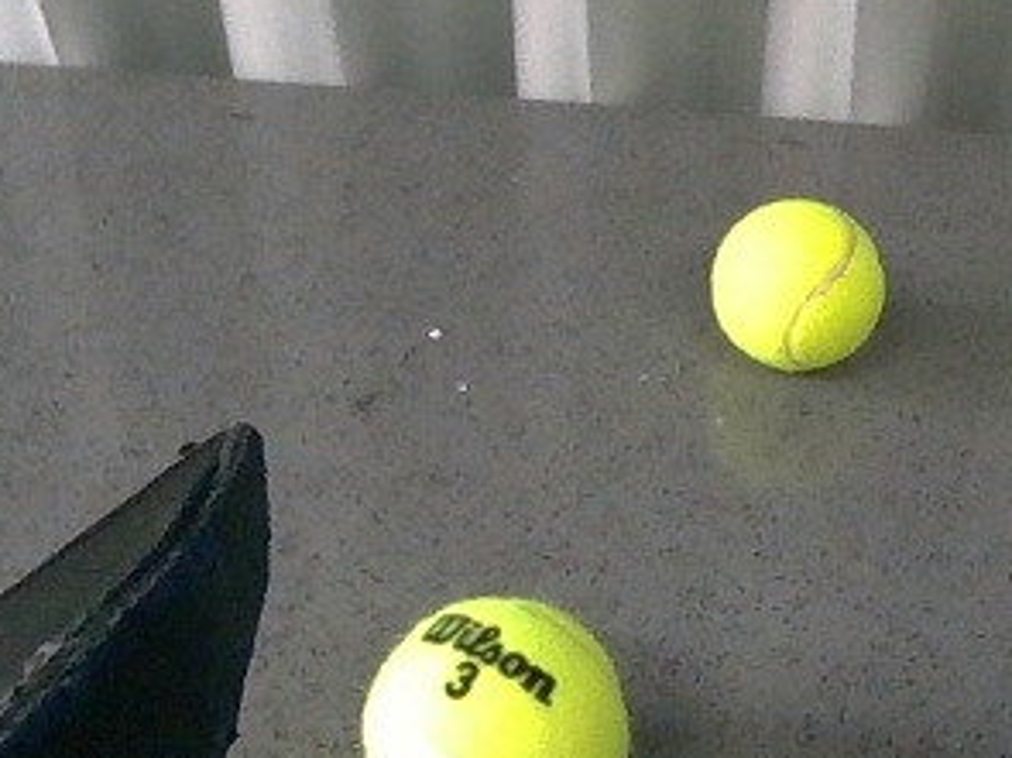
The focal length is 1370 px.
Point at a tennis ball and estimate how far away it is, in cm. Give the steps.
Position in the image: (499, 728)
Opposite edges: (366, 751), (625, 719)
Apparent span = √((625 - 366)² + (751 - 719)²) = 261 px
Real span ≈ 6.5 cm
Distance from the camera = focal length · real span / apparent span = 1370 · 6.5 / 261 = 34.1 cm
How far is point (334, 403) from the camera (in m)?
0.511
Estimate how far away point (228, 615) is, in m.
0.092
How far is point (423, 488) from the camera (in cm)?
47.4
